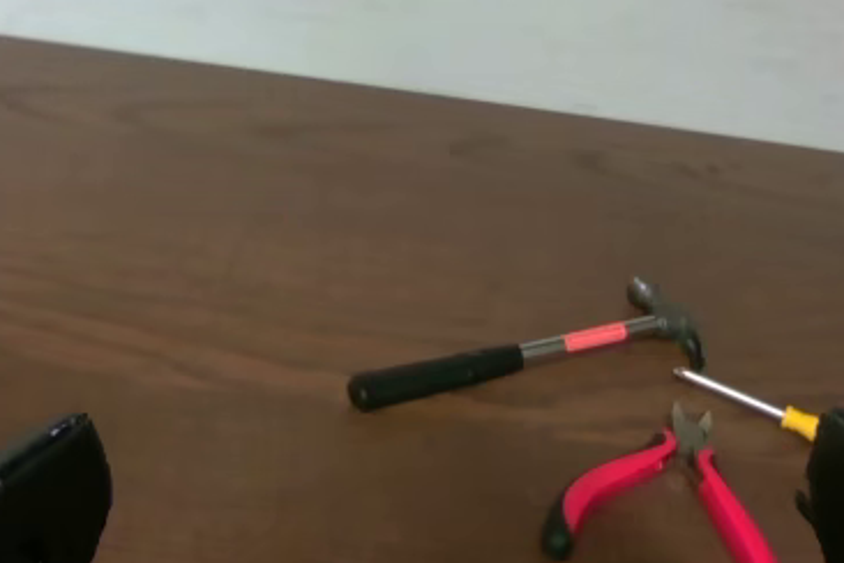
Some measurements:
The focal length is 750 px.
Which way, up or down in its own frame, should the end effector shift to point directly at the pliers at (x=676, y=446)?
down
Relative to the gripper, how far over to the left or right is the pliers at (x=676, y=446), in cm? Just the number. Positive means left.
-9.7
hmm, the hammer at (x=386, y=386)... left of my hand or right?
left
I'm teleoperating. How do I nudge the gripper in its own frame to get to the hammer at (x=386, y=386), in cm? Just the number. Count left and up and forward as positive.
2.6, -13.7, 18.8
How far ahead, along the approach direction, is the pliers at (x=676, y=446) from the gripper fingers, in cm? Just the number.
16.9
